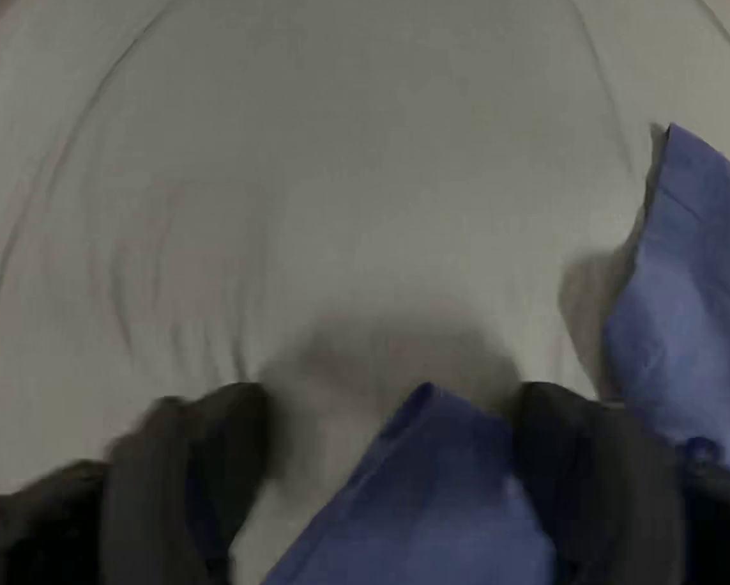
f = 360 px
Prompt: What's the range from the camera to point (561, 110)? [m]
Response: 0.129 m.

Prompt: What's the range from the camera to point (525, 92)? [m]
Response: 0.132 m.

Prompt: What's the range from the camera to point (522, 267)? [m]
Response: 0.110 m.

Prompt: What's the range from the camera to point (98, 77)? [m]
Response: 0.145 m.

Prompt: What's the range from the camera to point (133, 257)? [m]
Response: 0.114 m.

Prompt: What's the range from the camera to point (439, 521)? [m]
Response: 0.096 m.

